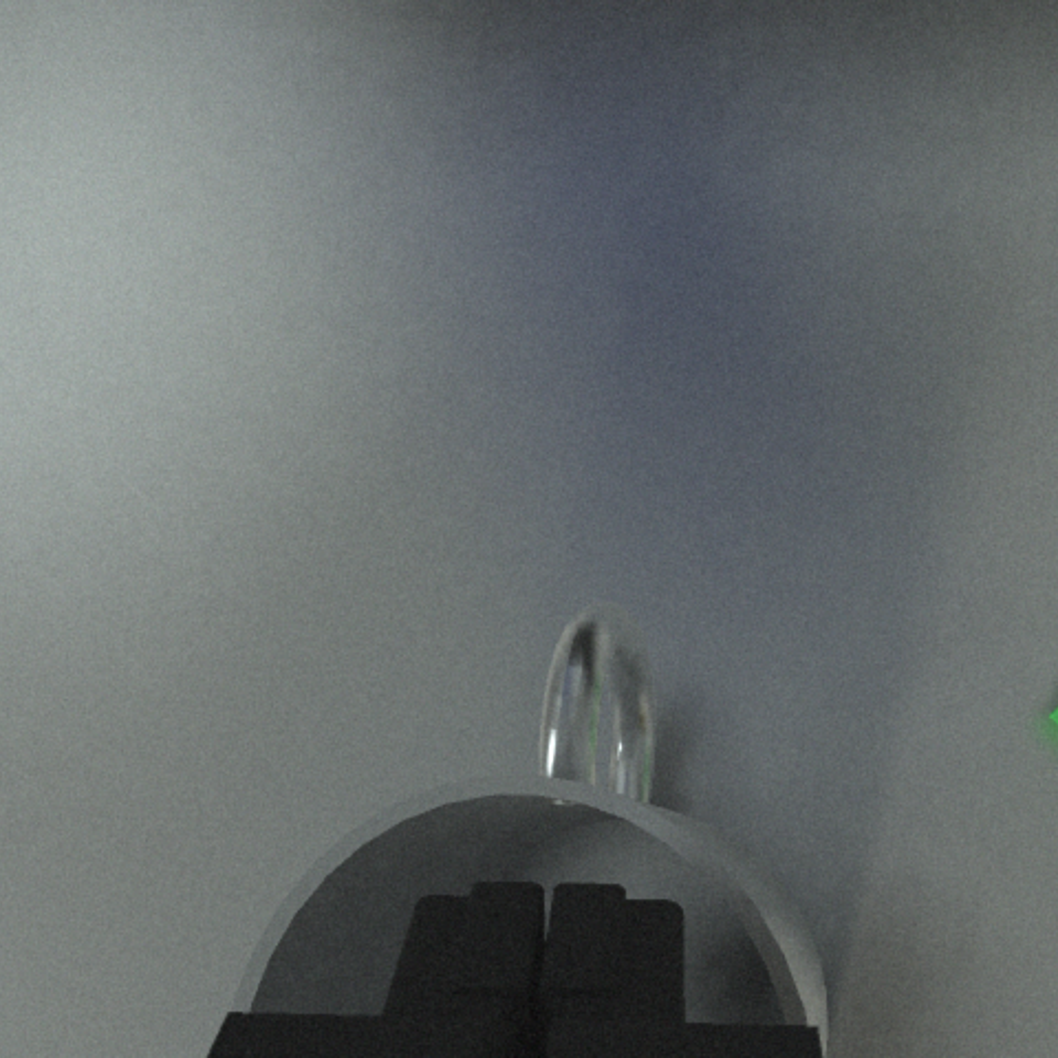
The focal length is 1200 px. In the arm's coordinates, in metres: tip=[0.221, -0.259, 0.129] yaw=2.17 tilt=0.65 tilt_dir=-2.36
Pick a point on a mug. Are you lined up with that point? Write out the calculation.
Mug: pixel (505, 838)
Where the gripper would land if lowered straight down: (704, 916)
Gap right in the image ≈ -0.038 m
Gap up in the image ≈ 0.016 m
Image right, in the arm's axes = (cos(yaw), sin(yaw)) = (cos(2.17), sin(2.17)) = (-0.564, 0.826)
Image up, in the arm's axes = (-sin(yaw), cos(yaw)) = (-0.826, -0.564)
Move = gap right × image right + gap up × image up = -0.038 × (-0.564, 0.826) + 0.016 × (-0.826, -0.564) = (0.008, -0.040) m
Goal = tip + move = (0.221, -0.259) + (0.008, -0.040) = (0.229, -0.299) m
Length of the move = √(0.008² + (-0.040)²) = 0.041 m
Lined up (within 0.02 m)? 0.041 ≥ 0.02, so no
